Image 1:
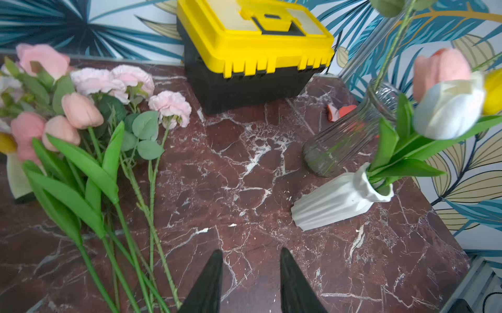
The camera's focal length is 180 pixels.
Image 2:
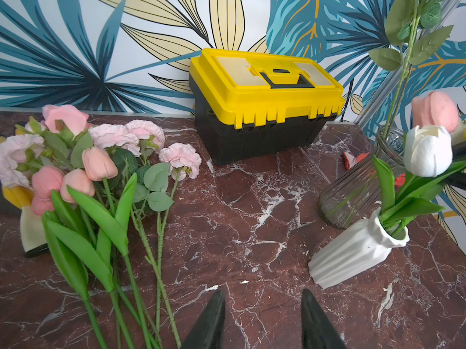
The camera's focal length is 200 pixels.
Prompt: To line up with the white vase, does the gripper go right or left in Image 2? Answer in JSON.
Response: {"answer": "right"}

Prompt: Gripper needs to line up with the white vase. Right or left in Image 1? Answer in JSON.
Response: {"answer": "right"}

